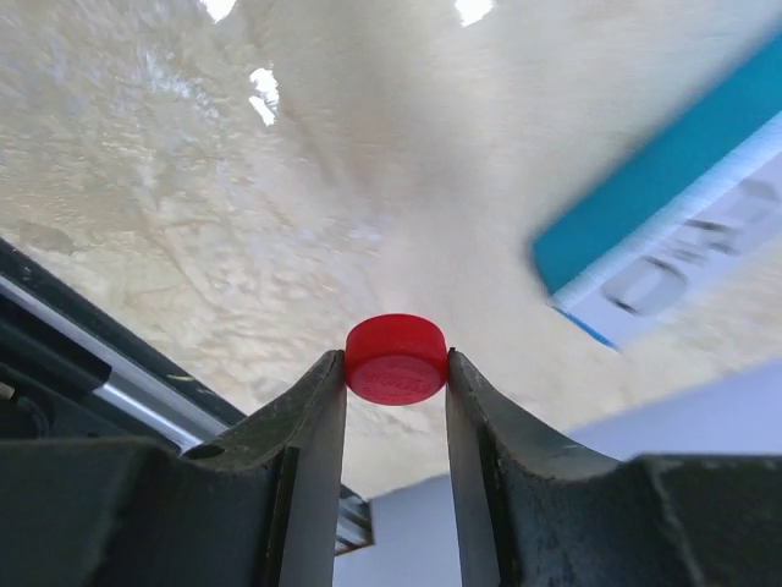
Question: How wide should I open the fingers to get around the red cap, in meters?
Answer: 0.029

Question: depth of the red cap
Use meters.
Answer: 0.131

